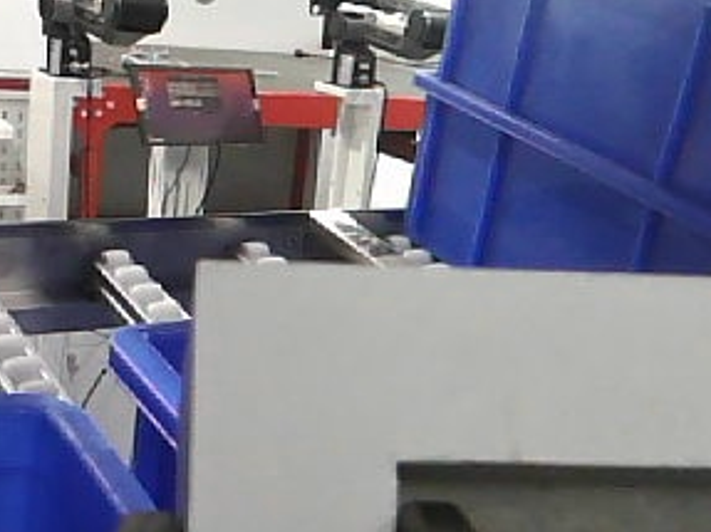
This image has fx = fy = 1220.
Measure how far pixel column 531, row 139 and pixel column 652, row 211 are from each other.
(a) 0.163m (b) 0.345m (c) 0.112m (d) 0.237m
(a)
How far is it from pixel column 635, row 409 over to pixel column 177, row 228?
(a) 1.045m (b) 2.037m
(a)
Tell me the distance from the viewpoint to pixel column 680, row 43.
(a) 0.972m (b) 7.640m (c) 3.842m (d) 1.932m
(a)
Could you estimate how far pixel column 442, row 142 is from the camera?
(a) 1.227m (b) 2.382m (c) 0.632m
(a)
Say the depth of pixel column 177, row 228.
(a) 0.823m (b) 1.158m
(b)
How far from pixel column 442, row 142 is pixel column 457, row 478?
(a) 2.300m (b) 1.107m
(b)
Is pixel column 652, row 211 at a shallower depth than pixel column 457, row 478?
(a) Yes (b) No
(b)
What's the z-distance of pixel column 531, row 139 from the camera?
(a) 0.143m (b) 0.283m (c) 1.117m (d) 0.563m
(c)
